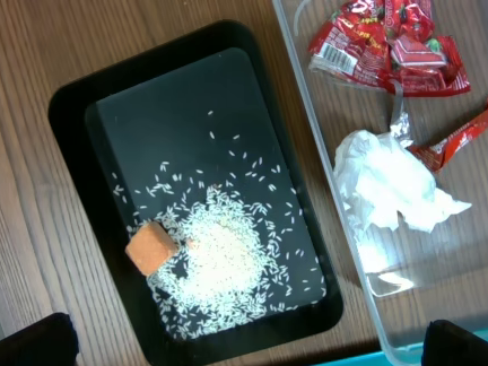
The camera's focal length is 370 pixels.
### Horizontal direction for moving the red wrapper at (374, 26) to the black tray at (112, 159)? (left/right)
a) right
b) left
b) left

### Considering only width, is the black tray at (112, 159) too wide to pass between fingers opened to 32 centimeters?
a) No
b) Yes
a) No

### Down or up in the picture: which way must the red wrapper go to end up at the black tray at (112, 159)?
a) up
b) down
b) down

